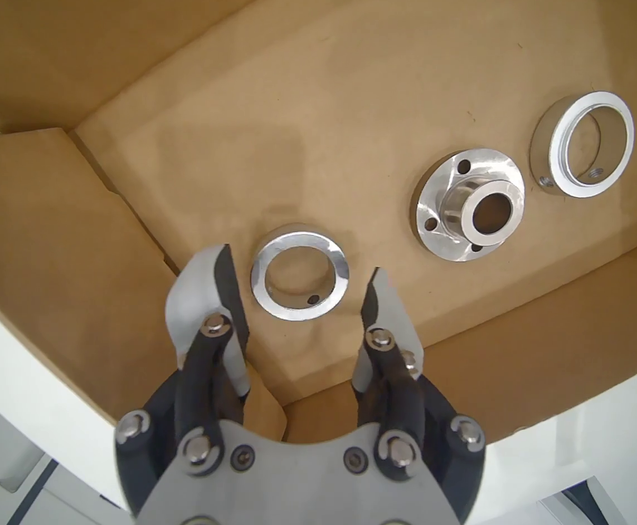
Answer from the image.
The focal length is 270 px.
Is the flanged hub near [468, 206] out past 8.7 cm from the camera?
yep
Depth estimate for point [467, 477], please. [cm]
6.3 cm, roughly.
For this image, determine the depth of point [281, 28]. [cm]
Its depth is about 11.1 cm.
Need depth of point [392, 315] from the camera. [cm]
10.2 cm.
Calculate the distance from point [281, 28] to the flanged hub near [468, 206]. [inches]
Around 4.4 in.
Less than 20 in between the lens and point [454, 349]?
yep
